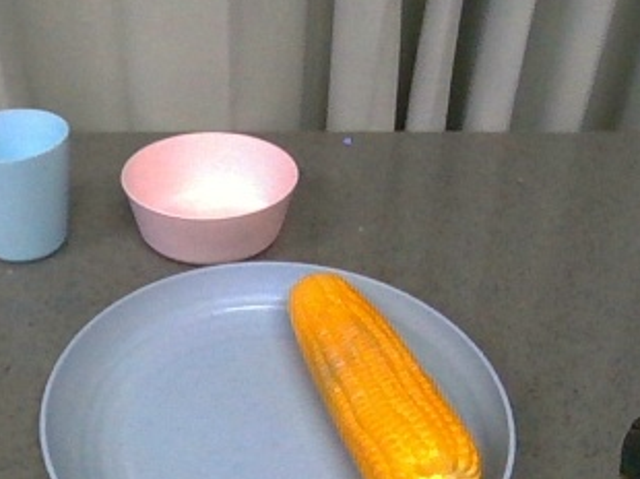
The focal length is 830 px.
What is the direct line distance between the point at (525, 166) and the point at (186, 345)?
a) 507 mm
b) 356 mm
b) 356 mm
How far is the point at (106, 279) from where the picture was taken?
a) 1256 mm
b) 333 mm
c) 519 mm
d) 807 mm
c) 519 mm
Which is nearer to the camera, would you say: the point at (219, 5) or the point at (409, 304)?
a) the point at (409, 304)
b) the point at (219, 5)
a) the point at (409, 304)
